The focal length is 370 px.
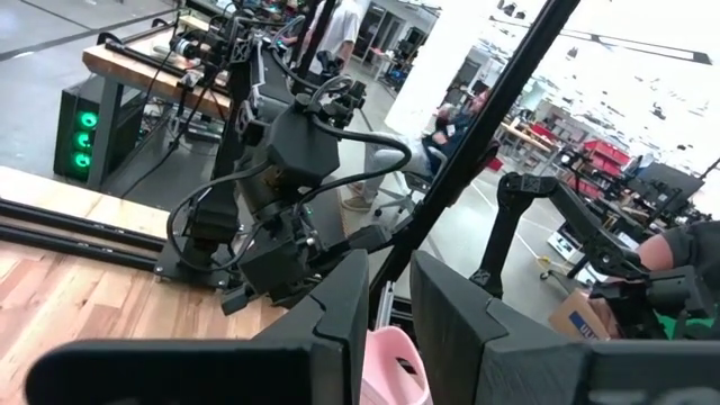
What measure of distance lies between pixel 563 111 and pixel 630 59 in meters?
0.884

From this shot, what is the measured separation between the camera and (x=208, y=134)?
9.283 feet

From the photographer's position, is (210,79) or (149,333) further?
(210,79)

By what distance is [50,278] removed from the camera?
0.556 meters

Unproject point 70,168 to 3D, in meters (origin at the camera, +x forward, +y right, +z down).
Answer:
(1.949, -1.581, -0.203)

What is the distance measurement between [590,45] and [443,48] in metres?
2.070

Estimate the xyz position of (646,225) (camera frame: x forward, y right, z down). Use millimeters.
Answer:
(3249, 2557, 180)

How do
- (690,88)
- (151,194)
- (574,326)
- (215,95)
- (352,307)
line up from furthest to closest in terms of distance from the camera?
(690,88) > (574,326) > (151,194) > (215,95) > (352,307)

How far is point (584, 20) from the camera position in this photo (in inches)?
178.56

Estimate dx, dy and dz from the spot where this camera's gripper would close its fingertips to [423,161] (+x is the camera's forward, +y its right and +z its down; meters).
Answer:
(2.836, 0.482, -0.376)

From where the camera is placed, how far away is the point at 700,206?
3.122 m

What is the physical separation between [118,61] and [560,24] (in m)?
1.632

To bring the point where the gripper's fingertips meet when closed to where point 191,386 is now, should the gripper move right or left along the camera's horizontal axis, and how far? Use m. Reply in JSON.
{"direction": "left", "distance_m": 0.027}

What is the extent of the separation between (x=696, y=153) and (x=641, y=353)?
5117mm

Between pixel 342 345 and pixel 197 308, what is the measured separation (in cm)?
65.7

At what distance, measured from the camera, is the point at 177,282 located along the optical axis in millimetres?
658

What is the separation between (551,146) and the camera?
4.727 meters

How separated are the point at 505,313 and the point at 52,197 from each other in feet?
2.859

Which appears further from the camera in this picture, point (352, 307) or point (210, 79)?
point (210, 79)

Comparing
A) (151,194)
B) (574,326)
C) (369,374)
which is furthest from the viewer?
(574,326)

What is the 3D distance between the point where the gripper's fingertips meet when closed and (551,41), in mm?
573

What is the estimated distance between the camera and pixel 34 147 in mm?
2117

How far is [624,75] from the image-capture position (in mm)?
4301

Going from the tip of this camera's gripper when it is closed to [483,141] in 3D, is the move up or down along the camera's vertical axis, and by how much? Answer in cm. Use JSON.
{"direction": "up", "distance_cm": 12.7}

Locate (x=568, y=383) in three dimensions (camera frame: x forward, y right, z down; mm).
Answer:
(36, 21, 18)

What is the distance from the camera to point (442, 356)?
0.075 m

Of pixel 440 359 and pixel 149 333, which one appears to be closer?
pixel 440 359
